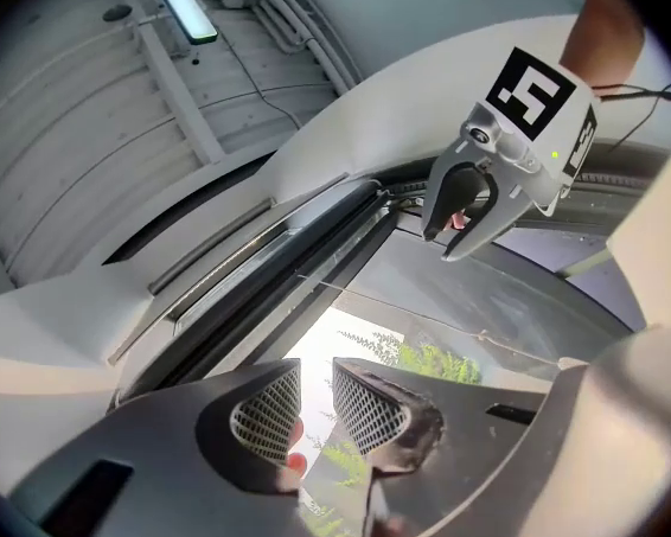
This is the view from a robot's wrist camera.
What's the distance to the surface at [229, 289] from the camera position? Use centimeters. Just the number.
24.5
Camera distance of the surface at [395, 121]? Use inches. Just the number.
13.4
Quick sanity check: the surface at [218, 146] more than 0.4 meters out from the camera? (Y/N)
Y
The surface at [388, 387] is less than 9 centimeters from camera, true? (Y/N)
Y
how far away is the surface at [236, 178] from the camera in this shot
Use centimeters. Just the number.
93.2
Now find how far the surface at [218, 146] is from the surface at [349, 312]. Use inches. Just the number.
45.1
